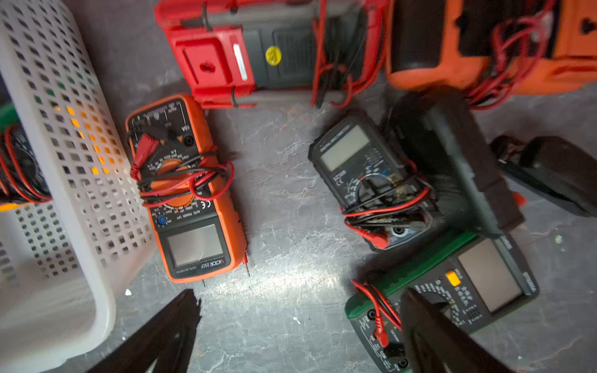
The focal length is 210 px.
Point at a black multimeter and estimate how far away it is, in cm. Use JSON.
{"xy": [364, 173], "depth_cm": 18.5}
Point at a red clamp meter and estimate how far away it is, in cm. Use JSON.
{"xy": [258, 54], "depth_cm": 16.6}
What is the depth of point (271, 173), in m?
0.236
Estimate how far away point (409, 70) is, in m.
0.162
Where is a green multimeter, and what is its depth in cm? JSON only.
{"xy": [484, 275], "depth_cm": 19.6}
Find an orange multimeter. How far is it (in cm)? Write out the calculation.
Location: (190, 193)
Opposite edges: (156, 102), (220, 273)
Size in the image = sqrt((220 - 156)**2 + (273 - 102)**2) = 183 px
Actual size ~ 16.8 cm
Distance from the camera = focal length * actual size / size in the image = 210 * 16.8 / 183 = 19.3 cm
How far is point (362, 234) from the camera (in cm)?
18.7
